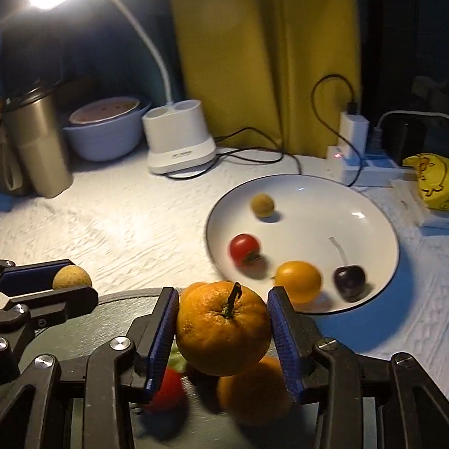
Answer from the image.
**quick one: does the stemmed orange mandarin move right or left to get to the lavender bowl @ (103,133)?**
left

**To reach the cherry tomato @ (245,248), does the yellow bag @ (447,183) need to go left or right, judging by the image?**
left

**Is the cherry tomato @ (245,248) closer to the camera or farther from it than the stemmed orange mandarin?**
farther

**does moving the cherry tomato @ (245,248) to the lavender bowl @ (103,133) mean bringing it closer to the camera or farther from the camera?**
farther

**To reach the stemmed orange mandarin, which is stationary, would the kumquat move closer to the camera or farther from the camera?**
closer

